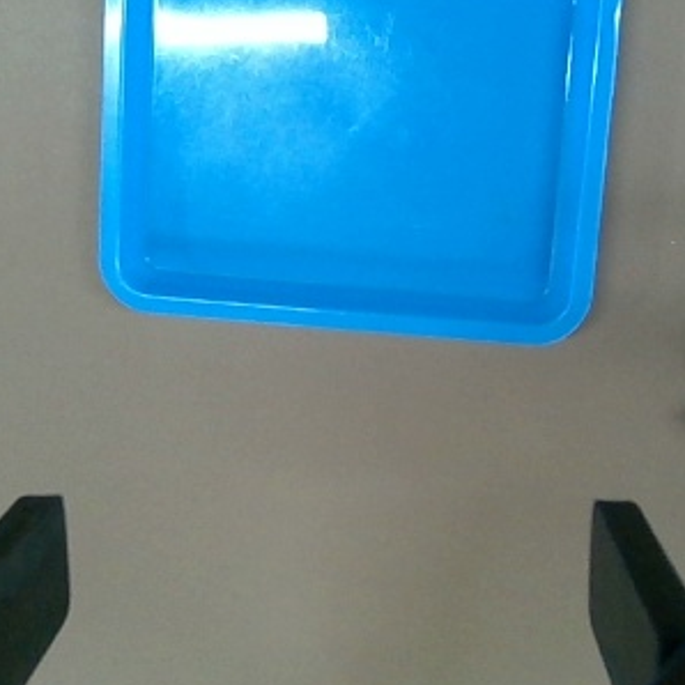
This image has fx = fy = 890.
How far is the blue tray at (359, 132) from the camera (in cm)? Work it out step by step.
Actual span ≈ 33.7 cm
Edge pixels: (102, 112), (609, 145)
Apparent span = √((609 − 102)² + (145 − 112)²) = 508 px
Distance = focal length × actual span / apparent span = 890 × 33.7 / 508 = 59.0 cm
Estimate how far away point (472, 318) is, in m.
0.60
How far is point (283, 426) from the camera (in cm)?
64.6
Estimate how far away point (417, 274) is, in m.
0.62
